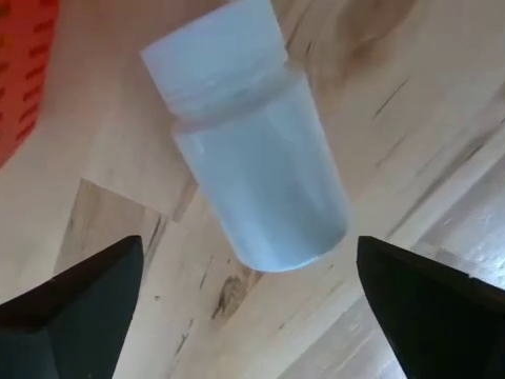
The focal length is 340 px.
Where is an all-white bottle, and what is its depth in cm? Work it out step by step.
Pixel: (247, 158)
Edge pixels: (191, 170), (317, 110)
Size in the image = √((317 − 191)² + (170 − 110)²) = 140 px
Actual size ≈ 3.8 cm
Depth = focal length × actual size ÷ size in the image = 340 × 3.8 ÷ 140 = 9.2 cm
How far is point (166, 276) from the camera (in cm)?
16.1
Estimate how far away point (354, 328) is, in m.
0.17
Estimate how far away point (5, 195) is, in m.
0.15
